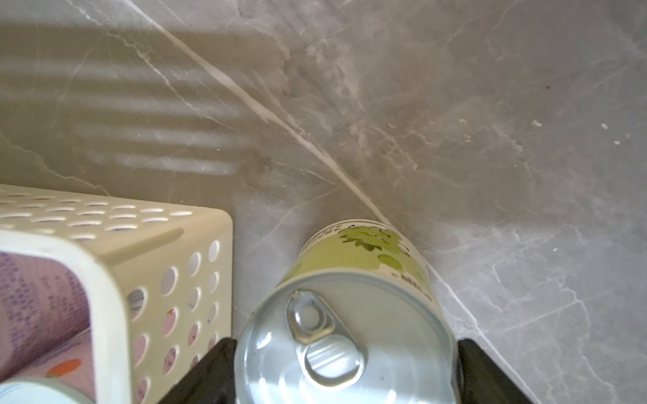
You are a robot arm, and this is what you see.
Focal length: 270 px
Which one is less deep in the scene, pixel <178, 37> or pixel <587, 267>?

That would be pixel <587, 267>.

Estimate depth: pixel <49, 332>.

It's 0.130 m away.

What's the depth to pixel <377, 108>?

About 0.132 m from the camera.

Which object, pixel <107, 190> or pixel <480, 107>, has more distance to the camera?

Pixel <107, 190> sits farther back.

